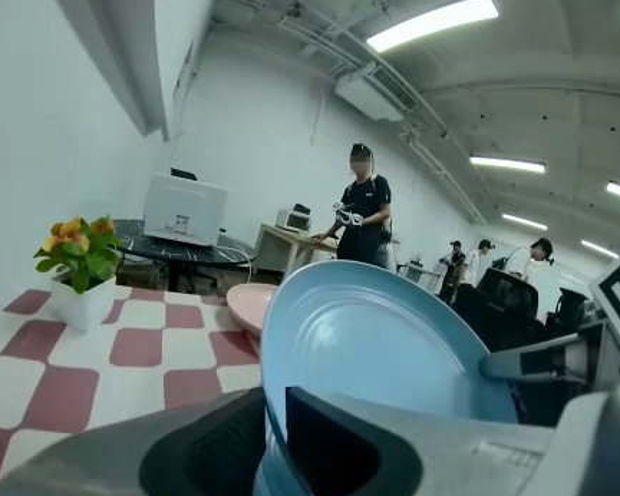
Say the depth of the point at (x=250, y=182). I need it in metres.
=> Roughly 2.655 metres from the viewpoint.
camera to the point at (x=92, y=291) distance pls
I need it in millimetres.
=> Approximately 169 millimetres.
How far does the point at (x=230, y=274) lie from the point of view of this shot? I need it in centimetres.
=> Roughly 258.3 centimetres from the viewpoint.
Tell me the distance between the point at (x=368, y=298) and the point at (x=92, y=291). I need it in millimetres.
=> Close to 303 millimetres.
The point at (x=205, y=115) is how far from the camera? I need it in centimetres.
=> It's roughly 215.4 centimetres from the lens.
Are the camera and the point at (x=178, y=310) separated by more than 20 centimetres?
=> Yes
